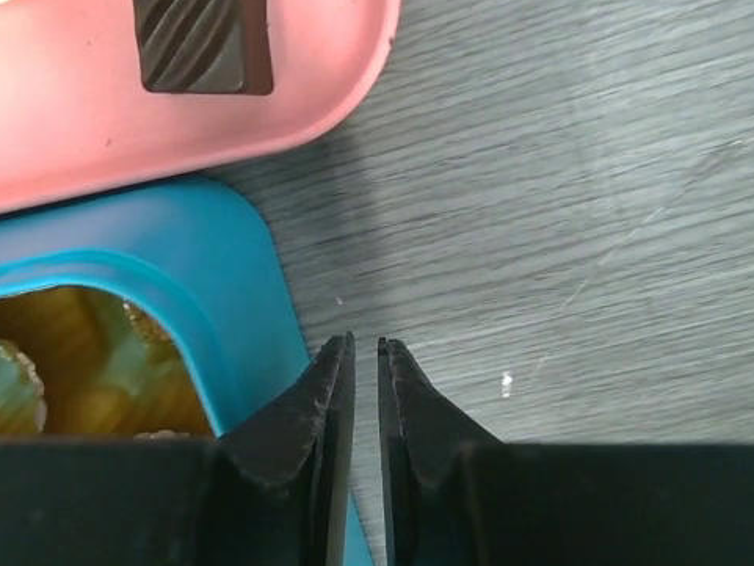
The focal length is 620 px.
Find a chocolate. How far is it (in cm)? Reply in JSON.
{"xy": [199, 16], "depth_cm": 12.9}
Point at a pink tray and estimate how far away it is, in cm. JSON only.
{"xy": [14, 105], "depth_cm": 14.9}
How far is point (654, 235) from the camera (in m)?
0.155
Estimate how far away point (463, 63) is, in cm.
14.1
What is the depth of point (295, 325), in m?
0.164
